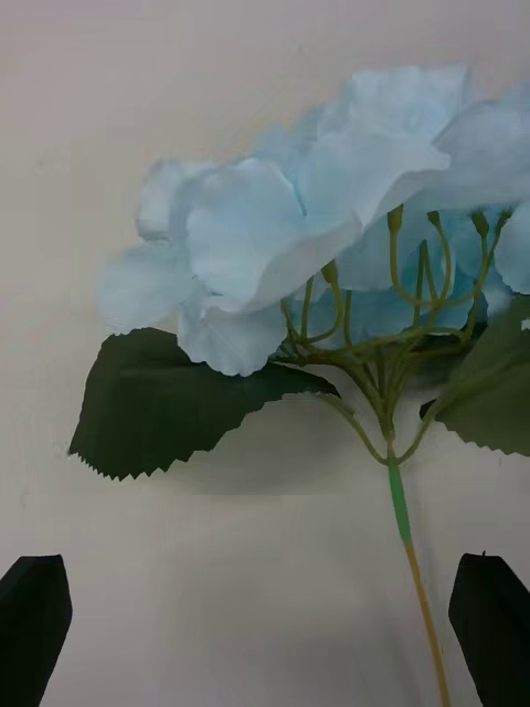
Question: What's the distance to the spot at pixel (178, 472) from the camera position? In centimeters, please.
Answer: Approx. 18.3 cm

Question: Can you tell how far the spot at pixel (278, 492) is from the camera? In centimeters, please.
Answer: Approx. 18.1 cm

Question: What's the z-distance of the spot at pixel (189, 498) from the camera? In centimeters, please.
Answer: Approx. 18.2 cm

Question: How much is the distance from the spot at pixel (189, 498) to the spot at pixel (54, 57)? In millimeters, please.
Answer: Approx. 210 mm

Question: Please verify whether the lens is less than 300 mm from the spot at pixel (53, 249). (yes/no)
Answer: Yes

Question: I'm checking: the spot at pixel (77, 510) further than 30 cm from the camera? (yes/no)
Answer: No

